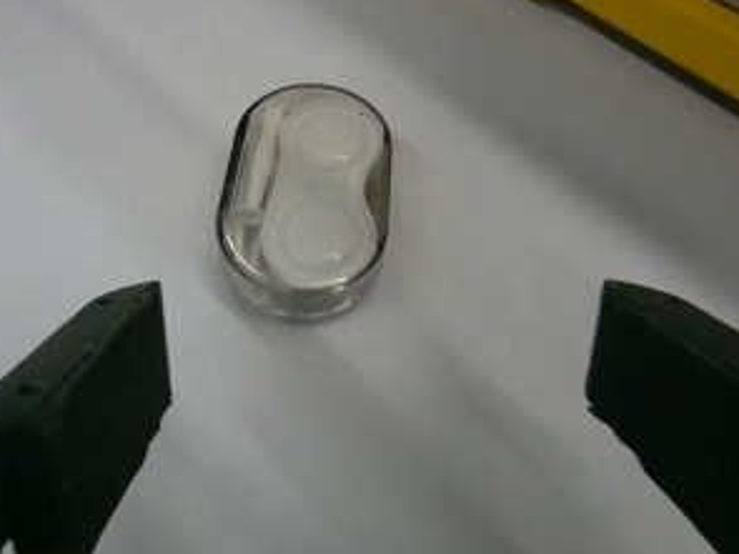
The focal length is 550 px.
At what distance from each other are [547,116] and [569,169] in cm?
2.0

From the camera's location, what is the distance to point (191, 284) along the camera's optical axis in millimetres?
131

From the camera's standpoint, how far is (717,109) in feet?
0.591

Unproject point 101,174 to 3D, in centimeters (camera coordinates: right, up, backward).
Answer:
(-7.3, 2.8, -14.3)

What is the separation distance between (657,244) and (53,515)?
0.151 metres

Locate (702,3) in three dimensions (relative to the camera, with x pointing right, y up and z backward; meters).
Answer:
(0.098, 0.081, -0.167)

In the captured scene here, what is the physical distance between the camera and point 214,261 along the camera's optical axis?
135 mm

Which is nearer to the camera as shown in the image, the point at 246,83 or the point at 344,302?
the point at 344,302

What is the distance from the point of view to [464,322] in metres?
0.135

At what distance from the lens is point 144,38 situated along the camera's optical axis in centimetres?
16.8

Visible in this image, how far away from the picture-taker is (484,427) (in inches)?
4.88

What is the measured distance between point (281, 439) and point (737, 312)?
0.120 meters

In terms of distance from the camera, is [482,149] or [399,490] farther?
[482,149]

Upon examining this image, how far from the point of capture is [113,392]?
0.070m

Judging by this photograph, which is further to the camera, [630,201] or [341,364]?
[630,201]

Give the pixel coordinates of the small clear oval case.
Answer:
[304,201]

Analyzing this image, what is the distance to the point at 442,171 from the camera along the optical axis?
15.6 cm

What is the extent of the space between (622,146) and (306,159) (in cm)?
9.9
